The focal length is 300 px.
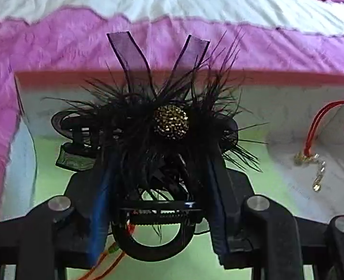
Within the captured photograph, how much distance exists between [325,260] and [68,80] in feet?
0.535

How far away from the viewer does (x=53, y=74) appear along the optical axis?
0.542 feet

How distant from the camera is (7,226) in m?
0.075

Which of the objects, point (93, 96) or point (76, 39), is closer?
point (93, 96)

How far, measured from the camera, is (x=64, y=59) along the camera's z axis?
0.315 metres

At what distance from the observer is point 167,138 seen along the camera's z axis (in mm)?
109

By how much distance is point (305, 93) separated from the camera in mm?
222

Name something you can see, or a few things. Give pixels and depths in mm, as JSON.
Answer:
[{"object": "open box", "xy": [306, 97], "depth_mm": 226}, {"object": "black feather hair clip", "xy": [157, 135], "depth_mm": 108}]

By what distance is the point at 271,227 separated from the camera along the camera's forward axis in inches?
2.93

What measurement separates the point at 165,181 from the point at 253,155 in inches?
6.31

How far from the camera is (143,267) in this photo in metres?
0.173

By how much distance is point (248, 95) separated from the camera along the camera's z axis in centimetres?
21.3

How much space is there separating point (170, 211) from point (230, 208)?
0.090 ft

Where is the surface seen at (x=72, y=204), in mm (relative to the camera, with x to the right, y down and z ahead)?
(-28, 20, 81)

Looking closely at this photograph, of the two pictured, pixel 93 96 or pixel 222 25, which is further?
pixel 222 25

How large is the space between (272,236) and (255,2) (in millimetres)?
648

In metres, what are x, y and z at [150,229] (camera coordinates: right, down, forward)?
(-0.014, 0.061, 0.193)

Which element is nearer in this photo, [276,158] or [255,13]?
[276,158]
